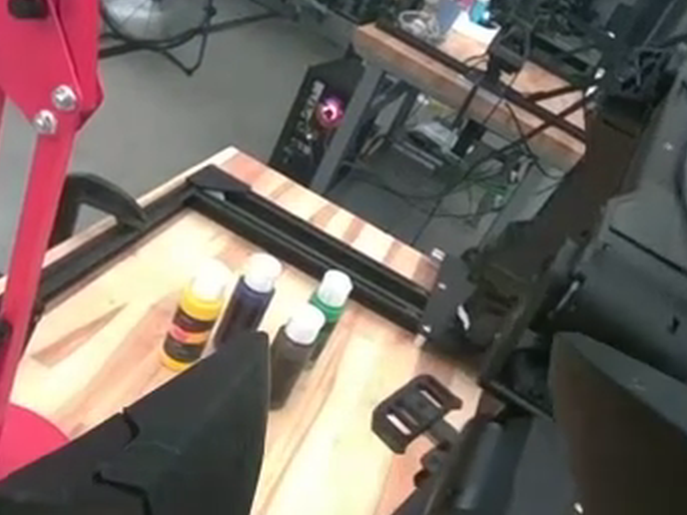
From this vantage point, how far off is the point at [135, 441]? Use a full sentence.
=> From the viewpoint of this photo, the point at [135, 441] is 6.6 centimetres away.
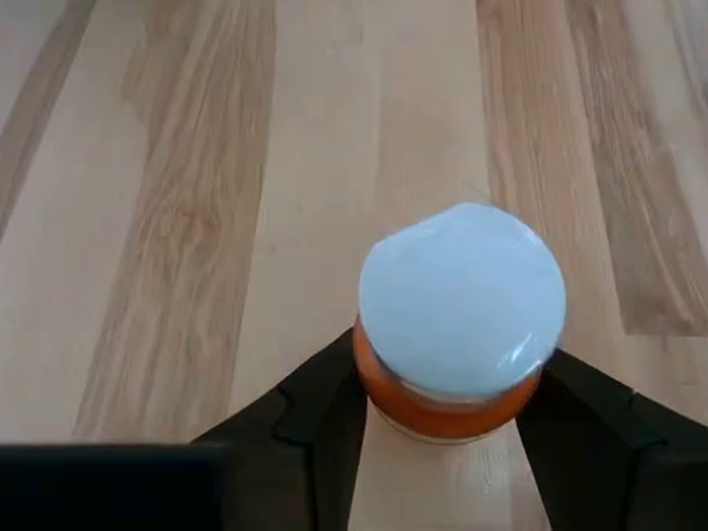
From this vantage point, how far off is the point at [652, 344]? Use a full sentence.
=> From the viewpoint of this photo, the point at [652, 344] is 15.4 centimetres away.
